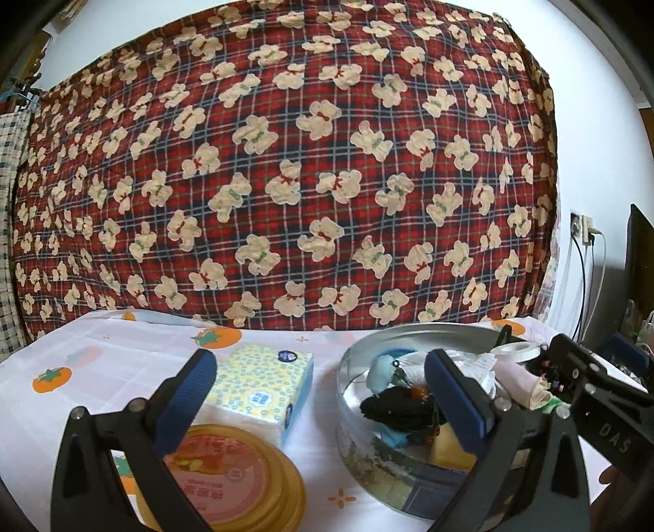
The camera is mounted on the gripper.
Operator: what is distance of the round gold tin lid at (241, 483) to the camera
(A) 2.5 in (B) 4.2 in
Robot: (B) 4.2 in
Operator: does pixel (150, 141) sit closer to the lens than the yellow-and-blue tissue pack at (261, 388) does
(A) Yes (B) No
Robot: (B) No
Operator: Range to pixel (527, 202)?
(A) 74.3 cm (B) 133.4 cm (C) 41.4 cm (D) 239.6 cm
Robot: (C) 41.4 cm
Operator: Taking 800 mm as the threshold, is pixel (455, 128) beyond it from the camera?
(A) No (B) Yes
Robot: (A) No
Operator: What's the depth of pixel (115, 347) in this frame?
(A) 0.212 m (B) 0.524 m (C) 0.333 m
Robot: (C) 0.333 m
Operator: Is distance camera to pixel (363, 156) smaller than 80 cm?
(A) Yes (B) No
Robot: (A) Yes
